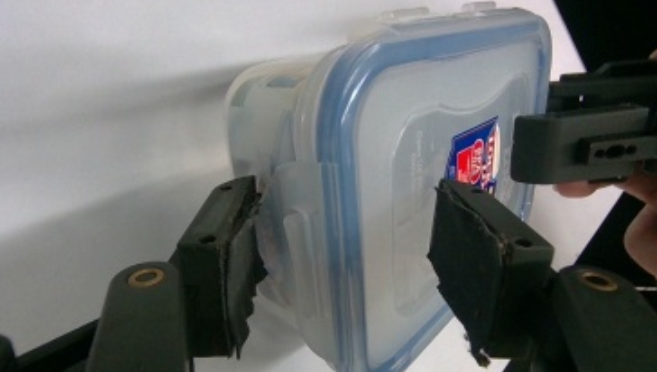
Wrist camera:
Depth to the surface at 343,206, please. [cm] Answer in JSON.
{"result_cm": 8.1}
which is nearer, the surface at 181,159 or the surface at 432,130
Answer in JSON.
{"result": "surface at 432,130"}
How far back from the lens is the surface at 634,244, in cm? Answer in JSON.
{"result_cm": 20.6}
